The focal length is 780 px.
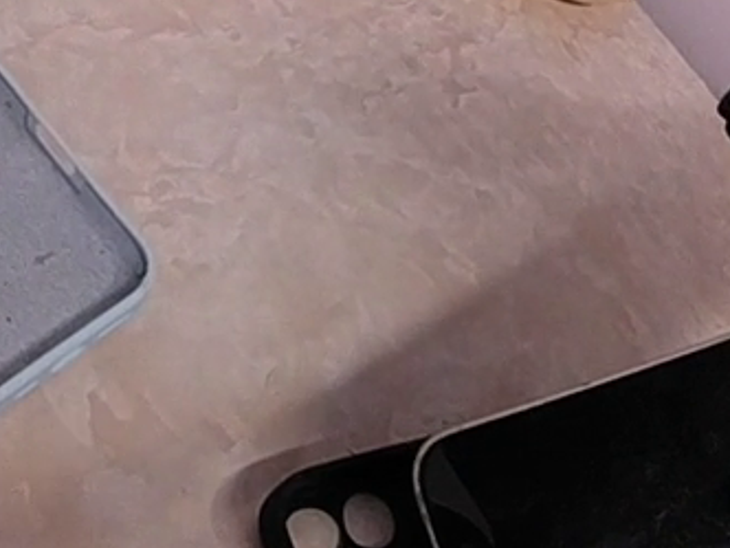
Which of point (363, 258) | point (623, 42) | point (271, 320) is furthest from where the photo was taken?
point (623, 42)

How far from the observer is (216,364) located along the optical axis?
21.1 cm

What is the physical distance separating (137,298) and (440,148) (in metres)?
0.165

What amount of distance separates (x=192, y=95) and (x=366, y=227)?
77 mm

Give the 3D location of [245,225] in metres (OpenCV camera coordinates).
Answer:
(-0.038, -0.015, 0.244)

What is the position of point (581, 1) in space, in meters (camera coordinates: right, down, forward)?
(0.142, -0.187, 0.491)

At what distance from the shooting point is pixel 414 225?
28.5 centimetres

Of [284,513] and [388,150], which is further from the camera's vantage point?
[388,150]

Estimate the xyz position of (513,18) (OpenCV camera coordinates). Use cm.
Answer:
(8.4, -15.1, 43.5)

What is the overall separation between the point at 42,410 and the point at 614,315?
23.3 centimetres

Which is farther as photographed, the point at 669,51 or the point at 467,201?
the point at 669,51

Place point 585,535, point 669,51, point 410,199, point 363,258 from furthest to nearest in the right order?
point 669,51, point 410,199, point 363,258, point 585,535

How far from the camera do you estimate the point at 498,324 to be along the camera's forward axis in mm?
277

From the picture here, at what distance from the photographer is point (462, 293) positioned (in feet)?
0.905

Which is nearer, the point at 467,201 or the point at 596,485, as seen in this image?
the point at 596,485

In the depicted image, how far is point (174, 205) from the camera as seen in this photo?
234 mm

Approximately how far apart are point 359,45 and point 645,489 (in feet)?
0.766

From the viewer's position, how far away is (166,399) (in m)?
0.196

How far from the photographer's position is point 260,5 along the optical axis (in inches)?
12.42

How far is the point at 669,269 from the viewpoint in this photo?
365mm

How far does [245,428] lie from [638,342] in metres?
0.187

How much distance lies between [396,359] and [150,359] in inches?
3.13

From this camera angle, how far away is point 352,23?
0.344m
